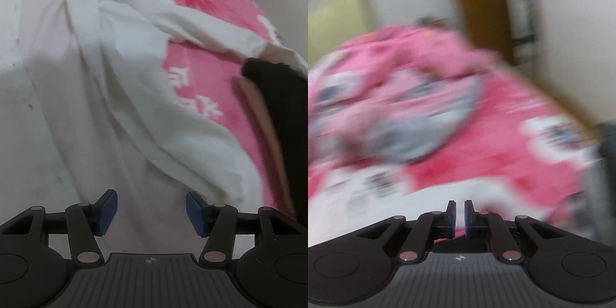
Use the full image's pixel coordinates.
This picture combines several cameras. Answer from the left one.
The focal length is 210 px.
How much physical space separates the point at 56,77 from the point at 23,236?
187 mm

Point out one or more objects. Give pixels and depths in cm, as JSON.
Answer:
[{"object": "pink bedsheet", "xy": [208, 0], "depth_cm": 41.1}, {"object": "black garment", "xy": [302, 128], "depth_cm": 27.6}, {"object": "white button-up shirt", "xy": [8, 100], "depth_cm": 17.0}]

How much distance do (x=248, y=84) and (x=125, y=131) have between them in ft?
0.73

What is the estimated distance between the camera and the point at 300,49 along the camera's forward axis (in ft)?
3.39

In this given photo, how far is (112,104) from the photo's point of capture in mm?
212

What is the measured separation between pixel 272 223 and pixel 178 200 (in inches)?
5.55

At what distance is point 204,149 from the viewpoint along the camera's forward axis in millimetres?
212

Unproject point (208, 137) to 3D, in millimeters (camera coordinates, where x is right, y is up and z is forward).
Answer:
(58, 17, 216)

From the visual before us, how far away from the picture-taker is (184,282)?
0.160ft

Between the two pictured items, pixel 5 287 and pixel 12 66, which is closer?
pixel 5 287

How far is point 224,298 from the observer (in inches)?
1.62

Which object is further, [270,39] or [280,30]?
[280,30]

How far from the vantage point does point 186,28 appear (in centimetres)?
29.9

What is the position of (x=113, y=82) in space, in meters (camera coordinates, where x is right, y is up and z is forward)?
(-0.044, 0.077, 0.214)

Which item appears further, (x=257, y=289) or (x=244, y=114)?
(x=244, y=114)

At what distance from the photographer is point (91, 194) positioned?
0.18 m

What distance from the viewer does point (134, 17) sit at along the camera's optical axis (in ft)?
0.87

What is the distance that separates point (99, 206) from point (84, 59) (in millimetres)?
184
